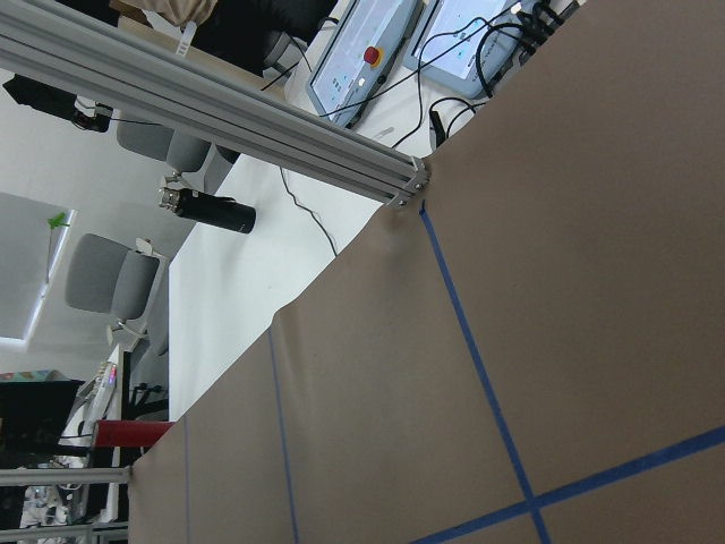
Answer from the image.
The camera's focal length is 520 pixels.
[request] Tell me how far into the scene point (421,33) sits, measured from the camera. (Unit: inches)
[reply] The camera is 33.3 inches from point (421,33).
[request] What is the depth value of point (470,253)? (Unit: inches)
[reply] Its depth is about 22.6 inches.
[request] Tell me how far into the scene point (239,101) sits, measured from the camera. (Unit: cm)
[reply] I'd estimate 49.9 centimetres.
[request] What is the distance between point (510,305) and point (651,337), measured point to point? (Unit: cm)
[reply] Best guess: 13.8 centimetres.
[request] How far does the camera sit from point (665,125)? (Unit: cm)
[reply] It's roughly 42.8 centimetres from the lens.
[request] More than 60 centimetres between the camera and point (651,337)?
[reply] Nope.
